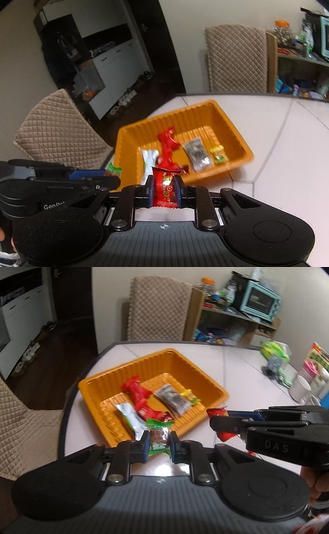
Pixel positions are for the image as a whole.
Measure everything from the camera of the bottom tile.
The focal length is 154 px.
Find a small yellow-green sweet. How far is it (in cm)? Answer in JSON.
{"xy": [189, 396], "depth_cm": 38.6}
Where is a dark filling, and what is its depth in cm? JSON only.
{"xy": [172, 400], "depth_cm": 35.4}
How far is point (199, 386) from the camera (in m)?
0.383
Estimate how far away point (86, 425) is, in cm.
31.1
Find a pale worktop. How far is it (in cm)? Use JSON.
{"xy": [242, 381], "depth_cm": 48.3}
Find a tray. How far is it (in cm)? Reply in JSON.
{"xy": [217, 388], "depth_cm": 34.4}
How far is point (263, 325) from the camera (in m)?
1.132
